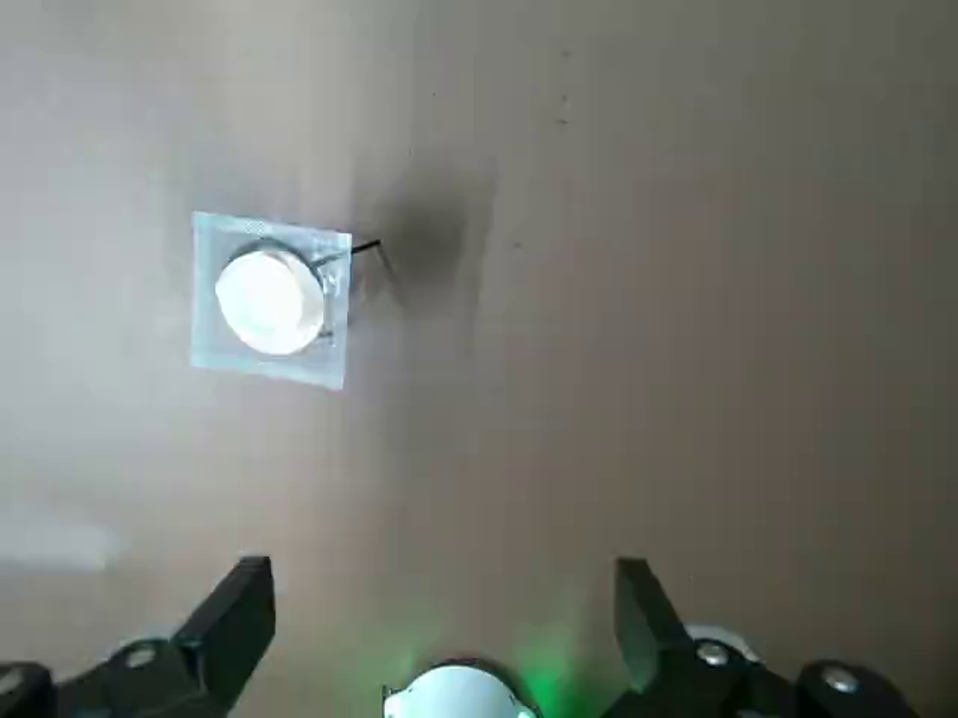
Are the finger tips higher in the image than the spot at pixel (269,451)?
No.

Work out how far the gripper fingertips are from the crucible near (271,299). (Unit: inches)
13.6in in a straight line.

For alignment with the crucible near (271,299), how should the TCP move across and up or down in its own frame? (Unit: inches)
Move the gripper 6.1in left and 2.7in up.

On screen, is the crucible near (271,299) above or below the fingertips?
In the shot, the crucible near (271,299) is above the fingertips.

